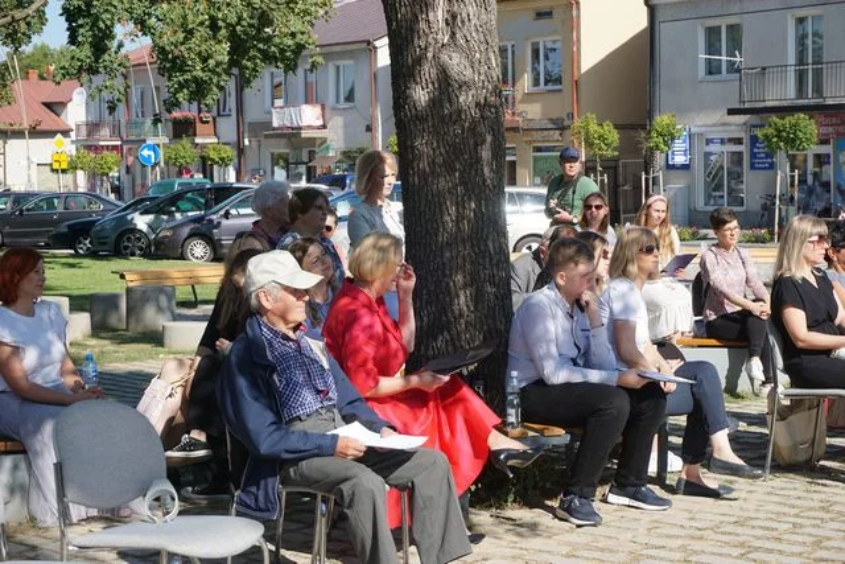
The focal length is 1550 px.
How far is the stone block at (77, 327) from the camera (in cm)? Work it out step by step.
Endpoints: (77, 311), (77, 341)
True span ~ 32.5 cm
Span in the image = 341 - 311 = 30 px
Depth = focal length * true span / span in the image = 1550 * 32.5 / 30 = 1679.2 cm
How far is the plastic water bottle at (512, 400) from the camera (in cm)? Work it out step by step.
Endpoints: (513, 370), (513, 429)
True span ~ 30.3 cm
Span in the image = 429 - 370 = 59 px
Depth = focal length * true span / span in the image = 1550 * 30.3 / 59 = 796.0 cm
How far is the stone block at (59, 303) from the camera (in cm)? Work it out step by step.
Endpoints: (42, 296), (69, 317)
True span ~ 35.5 cm
Span in the image = sqrt((69 - 42)**2 + (317 - 296)**2) = 34 px
Depth = focal length * true span / span in the image = 1550 * 35.5 / 34 = 1618.4 cm
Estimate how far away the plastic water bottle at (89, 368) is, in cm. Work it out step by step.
Endpoints: (87, 352), (93, 387)
True span ~ 20.6 cm
Span in the image = sqrt((93 - 87)**2 + (387 - 352)**2) = 36 px
Depth = focal length * true span / span in the image = 1550 * 20.6 / 36 = 886.9 cm
